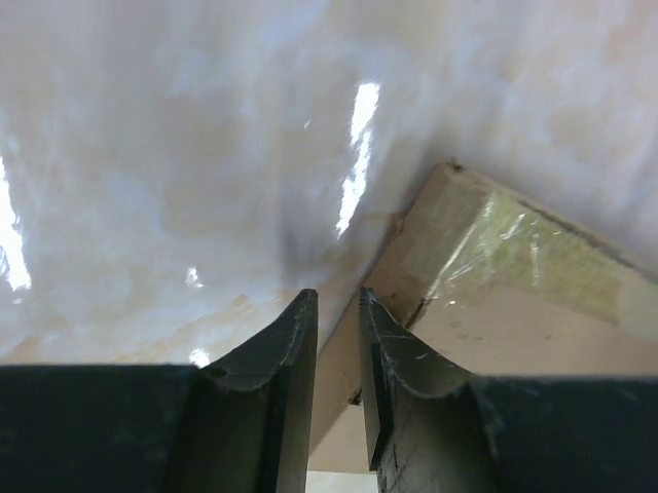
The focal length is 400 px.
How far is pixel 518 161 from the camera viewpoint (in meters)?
0.163

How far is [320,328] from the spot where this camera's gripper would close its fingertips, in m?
0.029

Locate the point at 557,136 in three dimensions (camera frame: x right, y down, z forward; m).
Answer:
(0.092, -0.046, 0.164)

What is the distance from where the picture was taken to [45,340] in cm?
13.9

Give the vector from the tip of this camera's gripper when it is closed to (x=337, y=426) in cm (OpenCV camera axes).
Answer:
(0.0, 5.1, 0.7)

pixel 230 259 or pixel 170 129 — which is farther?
pixel 230 259

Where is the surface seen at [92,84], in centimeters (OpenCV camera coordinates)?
(-6.7, -4.5, 10.9)

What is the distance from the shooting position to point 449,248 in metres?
0.127

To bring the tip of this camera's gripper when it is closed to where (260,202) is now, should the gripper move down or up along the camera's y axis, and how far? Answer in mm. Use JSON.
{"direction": "up", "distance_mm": 34}

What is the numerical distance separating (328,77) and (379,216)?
0.054m

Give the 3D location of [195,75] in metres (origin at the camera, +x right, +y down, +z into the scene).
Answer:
(-0.040, -0.050, 0.116)

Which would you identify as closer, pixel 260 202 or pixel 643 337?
pixel 260 202

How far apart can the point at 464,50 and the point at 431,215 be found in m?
0.057

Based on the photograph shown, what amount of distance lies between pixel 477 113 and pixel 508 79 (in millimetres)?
16

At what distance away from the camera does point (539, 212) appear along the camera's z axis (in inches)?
5.21

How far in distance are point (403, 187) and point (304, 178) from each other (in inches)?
1.53

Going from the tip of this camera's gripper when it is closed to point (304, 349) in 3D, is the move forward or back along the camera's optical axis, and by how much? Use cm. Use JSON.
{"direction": "back", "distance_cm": 5.1}

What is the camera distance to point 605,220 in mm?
195

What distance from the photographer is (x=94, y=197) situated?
122 millimetres

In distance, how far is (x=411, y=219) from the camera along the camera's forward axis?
145 mm

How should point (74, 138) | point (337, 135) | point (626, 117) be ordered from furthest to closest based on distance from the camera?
point (626, 117) → point (337, 135) → point (74, 138)

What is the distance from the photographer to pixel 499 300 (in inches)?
5.66

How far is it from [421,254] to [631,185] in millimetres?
129

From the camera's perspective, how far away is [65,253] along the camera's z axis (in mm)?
127

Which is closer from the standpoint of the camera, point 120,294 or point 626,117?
point 120,294

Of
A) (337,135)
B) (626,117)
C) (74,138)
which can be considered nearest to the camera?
(74,138)

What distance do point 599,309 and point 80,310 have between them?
20.0 cm
